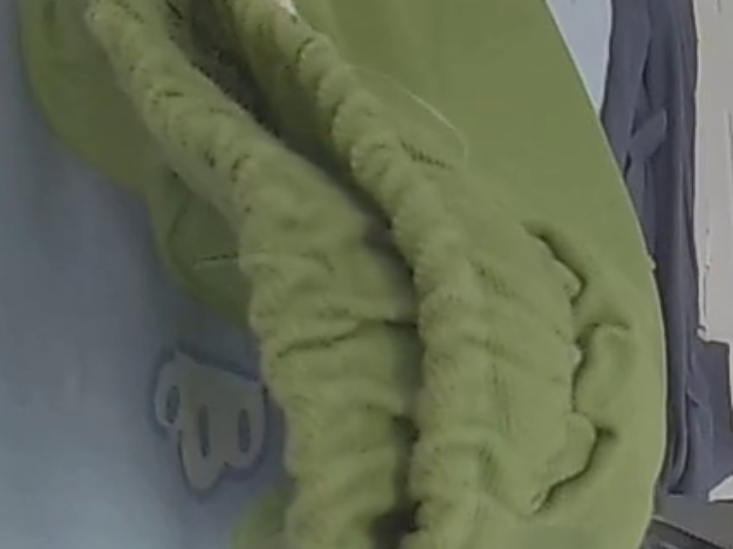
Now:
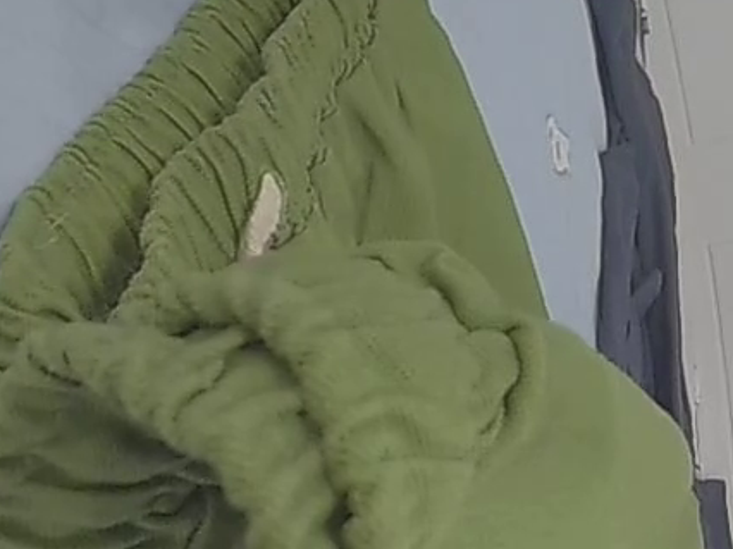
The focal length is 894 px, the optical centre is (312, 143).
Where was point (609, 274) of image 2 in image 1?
[612, 110]
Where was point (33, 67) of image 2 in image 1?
out of view
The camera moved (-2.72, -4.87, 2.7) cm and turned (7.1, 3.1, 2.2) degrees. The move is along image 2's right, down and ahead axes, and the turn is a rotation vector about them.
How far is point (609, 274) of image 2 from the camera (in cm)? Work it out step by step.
Same point in image 1: (612, 110)
Lens distortion: too large to triangulate
Depth ≈ 61.5 cm
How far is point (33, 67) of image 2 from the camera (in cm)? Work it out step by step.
Same point in image 1: out of view, so can't triangulate
Depth ≈ 16.0 cm
